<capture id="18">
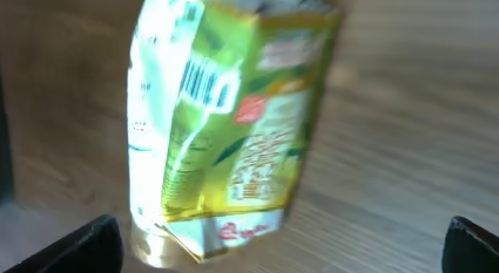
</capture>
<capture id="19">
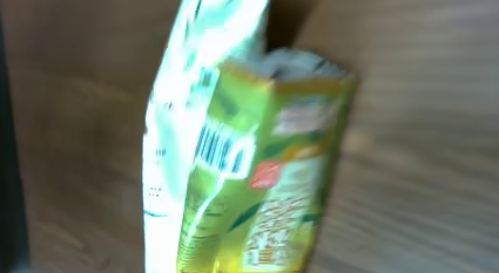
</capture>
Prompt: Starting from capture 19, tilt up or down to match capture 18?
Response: Down

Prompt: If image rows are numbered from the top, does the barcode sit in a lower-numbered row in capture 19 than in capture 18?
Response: No

